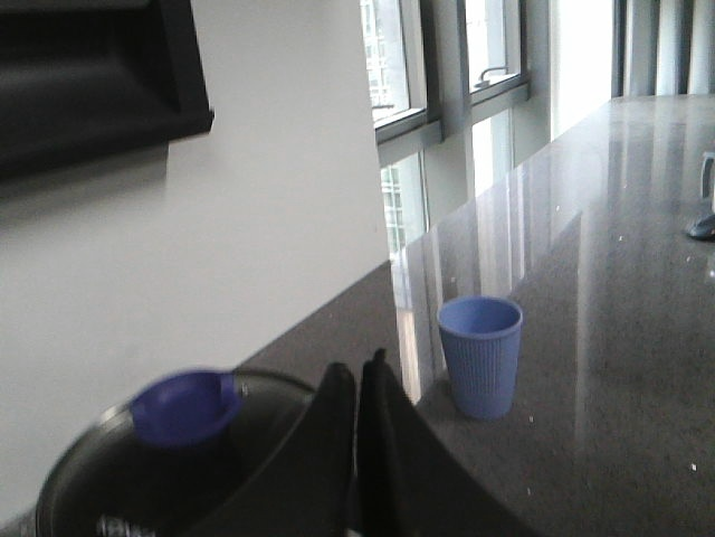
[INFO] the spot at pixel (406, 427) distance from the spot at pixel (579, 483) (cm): 46.4
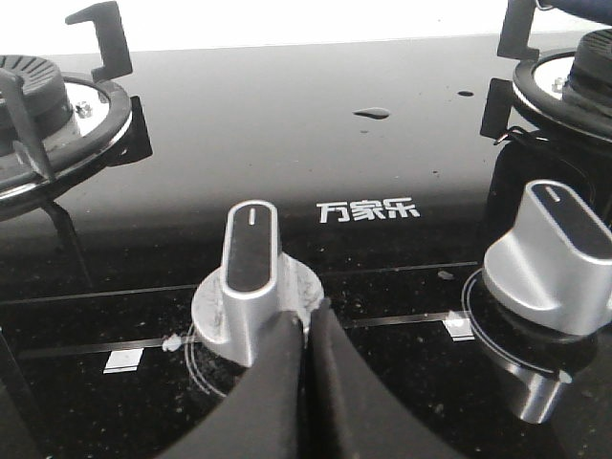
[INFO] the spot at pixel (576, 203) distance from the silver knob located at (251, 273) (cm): 10.5
